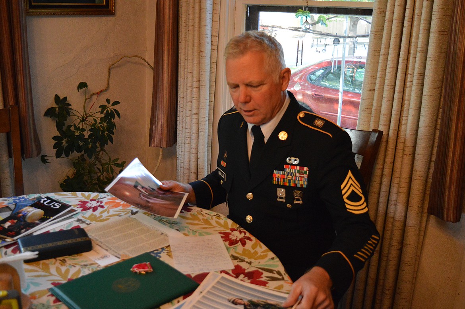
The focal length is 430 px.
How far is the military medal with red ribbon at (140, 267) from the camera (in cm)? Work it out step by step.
Opposite edges: (130, 270), (151, 266)
True size ≈ 5.5 cm
Size in the image = √((151 − 130)² + (270 − 266)²) = 21 px
Distance = focal length × true size ÷ size in the image = 430 × 5.5 ÷ 21 = 112.6 cm
